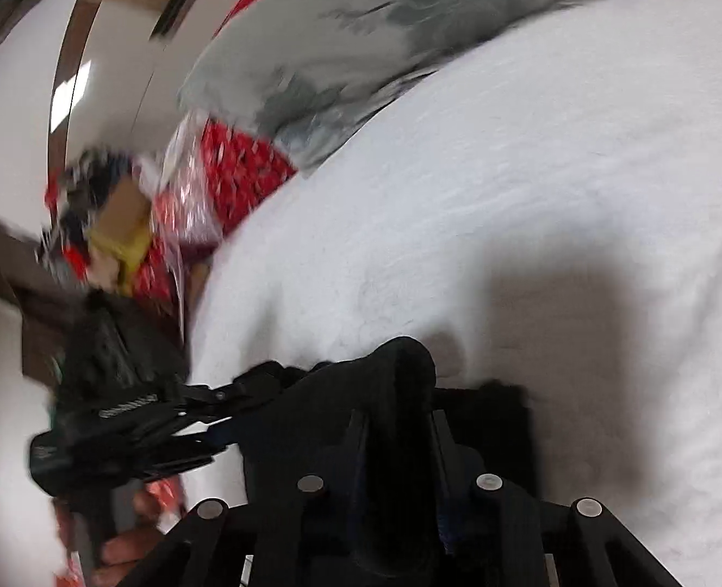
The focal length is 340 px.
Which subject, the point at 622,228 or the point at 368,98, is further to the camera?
the point at 368,98

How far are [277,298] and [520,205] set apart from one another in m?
0.27

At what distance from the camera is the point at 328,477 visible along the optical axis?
3.12 inches

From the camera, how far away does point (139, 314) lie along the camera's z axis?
2.409ft

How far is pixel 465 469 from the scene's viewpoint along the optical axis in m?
0.08

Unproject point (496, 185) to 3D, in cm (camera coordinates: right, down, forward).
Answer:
(8.4, -7.1, 19.4)

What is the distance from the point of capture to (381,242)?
25.6 centimetres

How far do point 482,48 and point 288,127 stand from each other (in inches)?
11.81

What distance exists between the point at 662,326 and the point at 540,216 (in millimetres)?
90

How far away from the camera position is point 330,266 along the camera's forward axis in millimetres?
301

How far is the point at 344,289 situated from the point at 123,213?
3.210ft

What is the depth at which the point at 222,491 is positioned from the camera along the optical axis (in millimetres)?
333

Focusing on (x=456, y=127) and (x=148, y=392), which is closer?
(x=148, y=392)

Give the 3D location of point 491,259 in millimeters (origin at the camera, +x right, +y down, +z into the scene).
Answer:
(73, -20, 178)

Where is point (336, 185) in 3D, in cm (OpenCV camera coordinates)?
(-3.0, -12.5, 37.5)

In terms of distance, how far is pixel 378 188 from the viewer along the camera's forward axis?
0.972 ft

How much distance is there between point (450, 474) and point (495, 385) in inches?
3.32

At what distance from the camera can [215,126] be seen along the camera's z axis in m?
0.57

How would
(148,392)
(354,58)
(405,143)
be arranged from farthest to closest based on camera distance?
(354,58), (405,143), (148,392)

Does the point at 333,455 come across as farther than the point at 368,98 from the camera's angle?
No

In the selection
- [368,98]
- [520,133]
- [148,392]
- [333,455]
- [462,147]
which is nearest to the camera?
[333,455]

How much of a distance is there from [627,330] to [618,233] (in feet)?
0.16

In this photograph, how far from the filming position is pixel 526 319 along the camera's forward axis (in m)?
0.15
